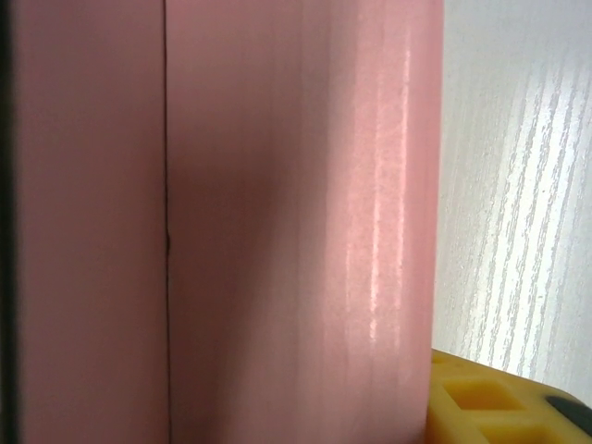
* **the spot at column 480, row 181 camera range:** 143 mm
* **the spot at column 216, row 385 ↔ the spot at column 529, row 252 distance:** 135 mm
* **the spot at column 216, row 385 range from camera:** 60 mm
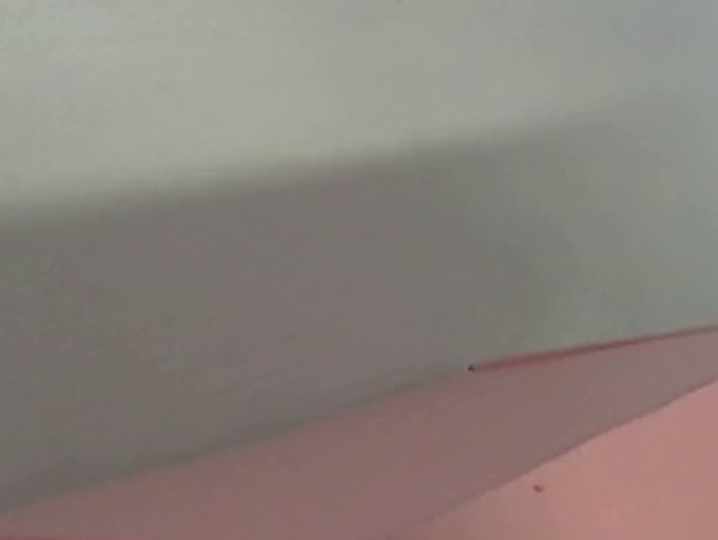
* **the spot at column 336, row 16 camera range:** 266 mm
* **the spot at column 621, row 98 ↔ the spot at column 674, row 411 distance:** 241 mm
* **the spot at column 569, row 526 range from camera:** 112 mm
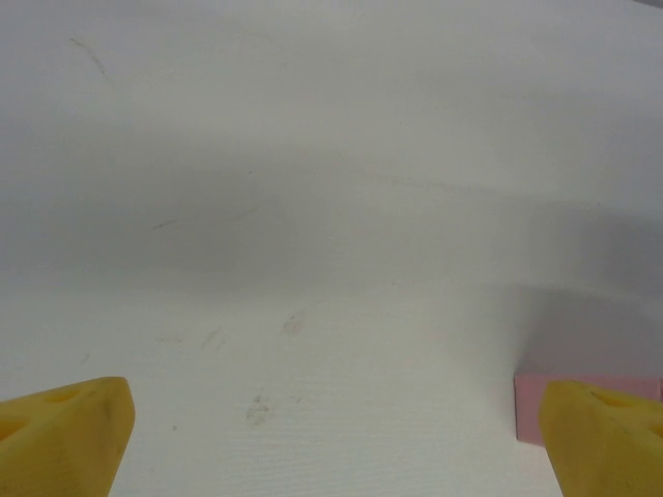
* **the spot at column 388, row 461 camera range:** 238 mm
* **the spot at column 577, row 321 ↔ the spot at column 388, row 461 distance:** 178 mm
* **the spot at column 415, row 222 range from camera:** 292 mm
